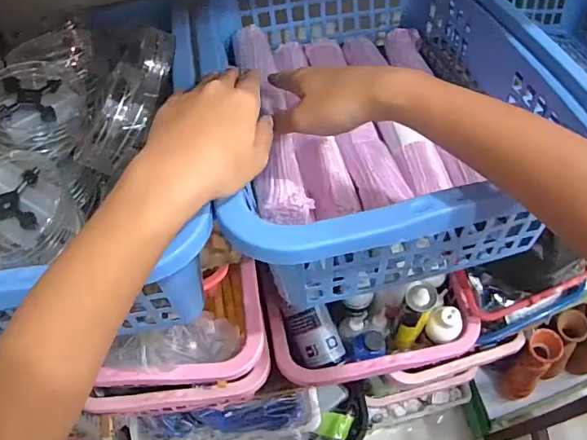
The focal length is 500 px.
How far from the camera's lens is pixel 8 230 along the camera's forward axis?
0.312 m

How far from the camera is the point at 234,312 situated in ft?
2.264

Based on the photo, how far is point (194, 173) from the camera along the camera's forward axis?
27.8 cm

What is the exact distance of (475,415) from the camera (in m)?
1.247

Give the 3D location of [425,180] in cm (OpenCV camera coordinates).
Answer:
(12.2, -3.6, 45.3)

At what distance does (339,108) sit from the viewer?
321 millimetres

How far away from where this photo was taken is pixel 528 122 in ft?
0.824

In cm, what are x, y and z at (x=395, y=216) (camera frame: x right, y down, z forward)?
(6.4, -0.2, 31.2)

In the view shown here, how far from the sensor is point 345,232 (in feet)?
1.024

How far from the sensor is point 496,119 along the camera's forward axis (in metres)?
0.260

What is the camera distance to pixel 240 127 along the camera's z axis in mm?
314

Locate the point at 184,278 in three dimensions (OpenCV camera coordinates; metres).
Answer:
(-0.088, 0.048, 0.394)
